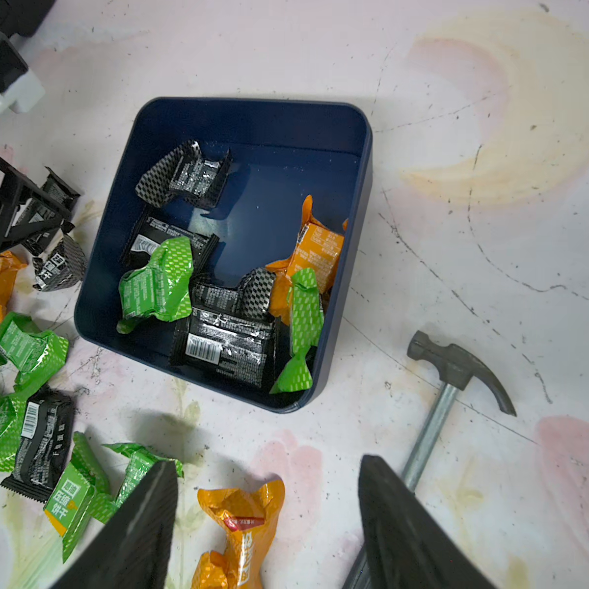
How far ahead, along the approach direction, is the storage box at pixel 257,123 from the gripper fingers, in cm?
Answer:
22.4cm
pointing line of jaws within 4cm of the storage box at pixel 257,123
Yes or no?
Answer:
no
